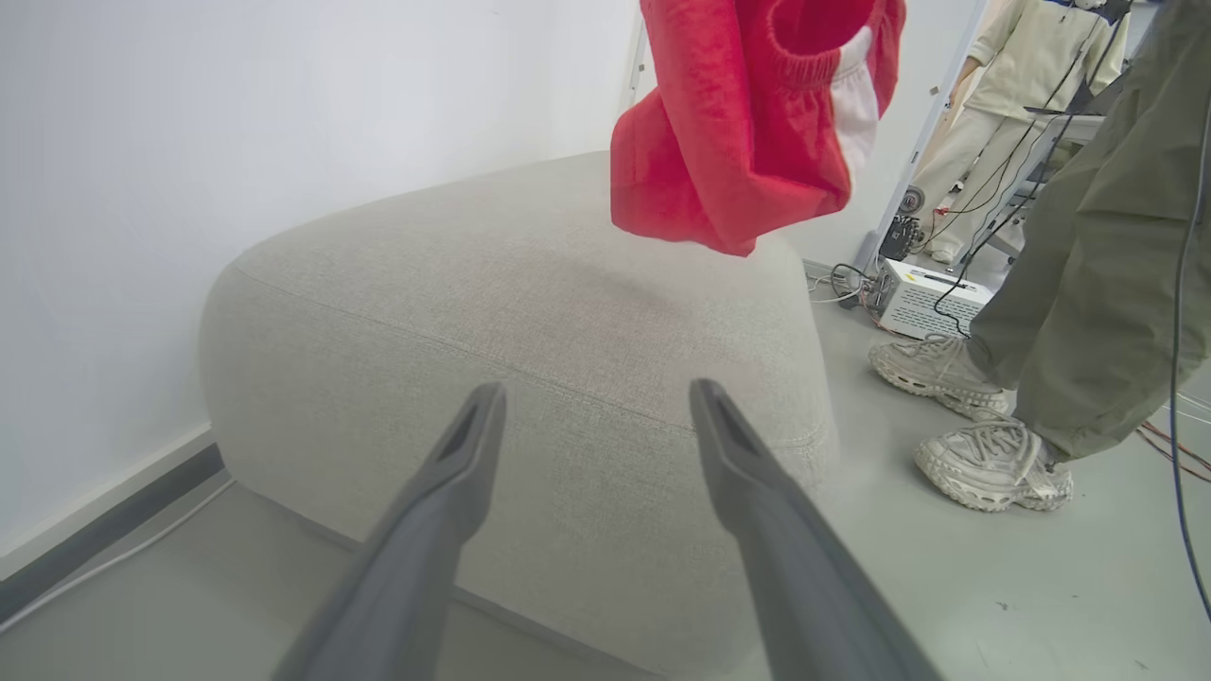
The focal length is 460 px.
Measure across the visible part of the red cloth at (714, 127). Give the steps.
Actual span ≈ 15.9 cm
Endpoints: (616, 127), (874, 127)
Span in pixels = 874 − 616 = 258 px
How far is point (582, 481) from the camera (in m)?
0.312
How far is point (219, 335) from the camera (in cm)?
37.6
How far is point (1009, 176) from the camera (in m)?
1.983
